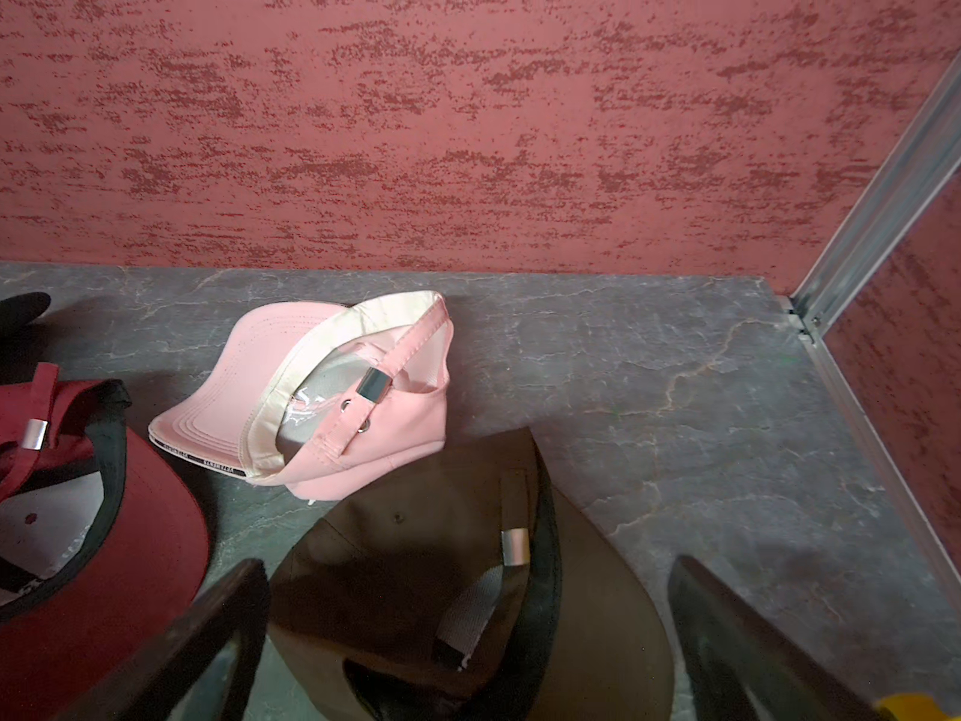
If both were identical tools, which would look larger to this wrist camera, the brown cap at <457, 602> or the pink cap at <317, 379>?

the brown cap

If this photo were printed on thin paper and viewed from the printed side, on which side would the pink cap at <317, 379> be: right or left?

left

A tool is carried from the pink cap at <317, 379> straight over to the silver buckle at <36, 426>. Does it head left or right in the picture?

left

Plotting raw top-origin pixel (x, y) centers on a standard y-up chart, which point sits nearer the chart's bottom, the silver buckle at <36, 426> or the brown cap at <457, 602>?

the silver buckle

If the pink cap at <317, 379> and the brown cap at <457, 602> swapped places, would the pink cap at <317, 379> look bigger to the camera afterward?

yes

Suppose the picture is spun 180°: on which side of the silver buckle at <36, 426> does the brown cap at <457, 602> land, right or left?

left

